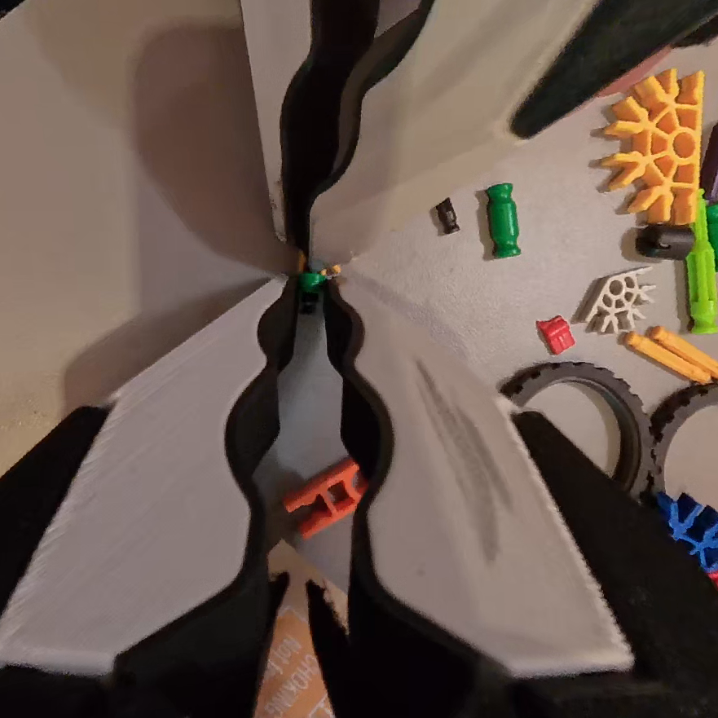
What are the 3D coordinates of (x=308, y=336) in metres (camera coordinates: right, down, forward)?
(-0.013, -0.006, 0.155)

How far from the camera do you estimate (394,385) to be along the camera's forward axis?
4.02 inches

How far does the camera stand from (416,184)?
0.109m

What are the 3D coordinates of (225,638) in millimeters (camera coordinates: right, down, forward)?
(-14, 29, 69)

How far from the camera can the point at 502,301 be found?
0.548ft

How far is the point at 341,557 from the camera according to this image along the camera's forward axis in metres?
0.160

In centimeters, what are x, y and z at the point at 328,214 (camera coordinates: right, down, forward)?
(-0.6, -2.7, 12.3)

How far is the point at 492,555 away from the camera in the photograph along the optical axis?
0.248ft

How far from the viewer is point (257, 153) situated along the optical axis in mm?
150

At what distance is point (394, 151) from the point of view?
10.6 centimetres

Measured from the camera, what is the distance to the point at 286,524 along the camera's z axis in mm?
157

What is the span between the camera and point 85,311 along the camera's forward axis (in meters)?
0.142
